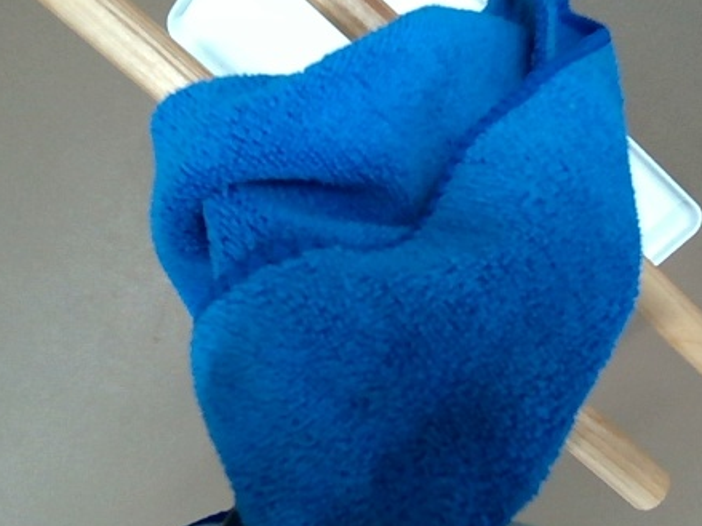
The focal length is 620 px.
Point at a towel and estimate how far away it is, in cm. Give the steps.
Pixel: (402, 349)
Edge pixels: (191, 331), (639, 236)
Size in pixels = √((639 − 191)² + (331 − 236)²) = 458 px
Physical size ≈ 8.4 cm
Distance = focal length × physical size ÷ size in pixels = 620 × 8.4 ÷ 458 = 11.4 cm
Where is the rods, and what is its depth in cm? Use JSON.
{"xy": [99, 13], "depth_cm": 15.1}
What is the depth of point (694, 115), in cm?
27.2
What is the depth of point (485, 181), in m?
0.114
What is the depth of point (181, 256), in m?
0.124
